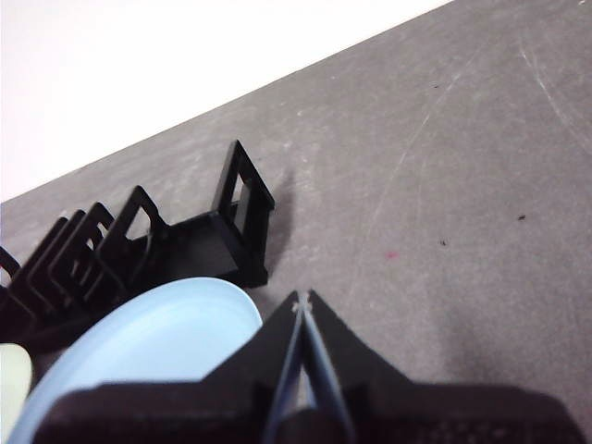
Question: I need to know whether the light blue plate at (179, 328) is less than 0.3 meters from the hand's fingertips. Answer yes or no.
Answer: yes

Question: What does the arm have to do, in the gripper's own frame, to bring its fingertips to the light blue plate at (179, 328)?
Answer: left: 0.096 meters; down: 0.124 meters; forward: 0.159 meters

